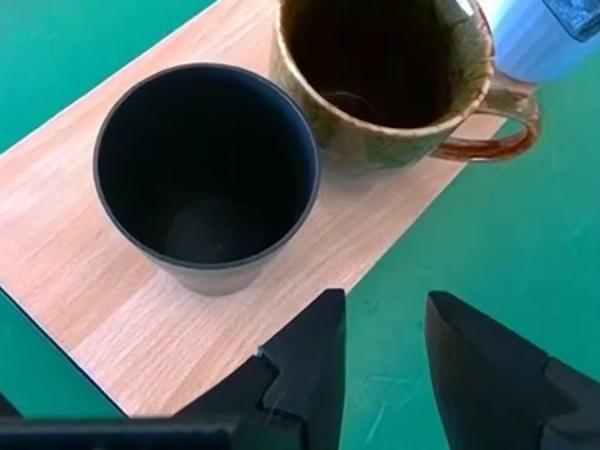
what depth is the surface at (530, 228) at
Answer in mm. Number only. 389
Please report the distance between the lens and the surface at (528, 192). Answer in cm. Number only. 39.7
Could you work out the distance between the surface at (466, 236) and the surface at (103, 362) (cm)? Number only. 25.7
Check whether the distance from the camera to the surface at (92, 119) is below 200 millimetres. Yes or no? No
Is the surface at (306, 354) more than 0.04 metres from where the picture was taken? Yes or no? Yes
